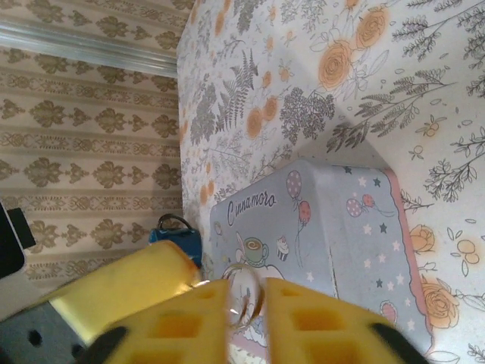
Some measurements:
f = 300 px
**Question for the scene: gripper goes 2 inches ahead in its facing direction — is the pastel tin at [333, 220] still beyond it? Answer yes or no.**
Yes

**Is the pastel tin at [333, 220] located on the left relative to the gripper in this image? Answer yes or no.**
No

